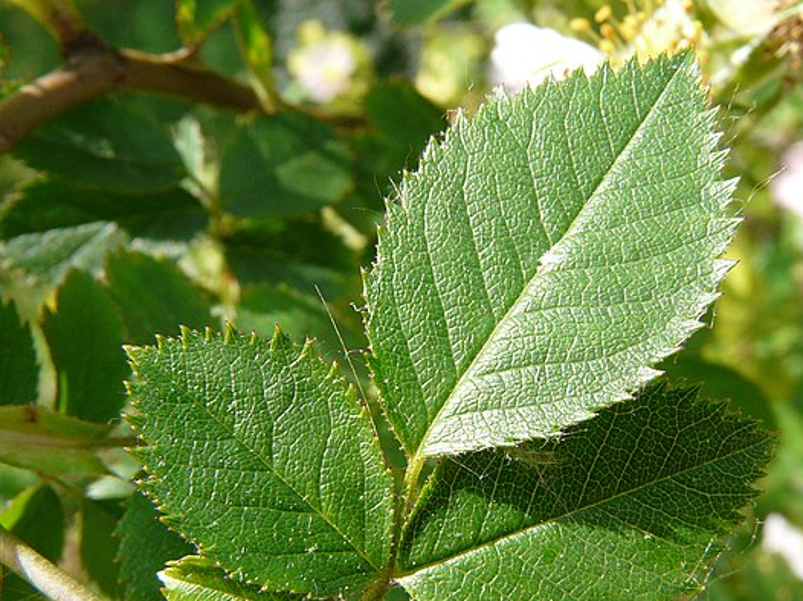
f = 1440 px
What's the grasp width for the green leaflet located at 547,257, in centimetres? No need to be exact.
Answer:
2 centimetres
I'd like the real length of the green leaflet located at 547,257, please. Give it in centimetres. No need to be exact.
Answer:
3 centimetres
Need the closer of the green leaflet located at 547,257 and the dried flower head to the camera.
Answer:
the green leaflet
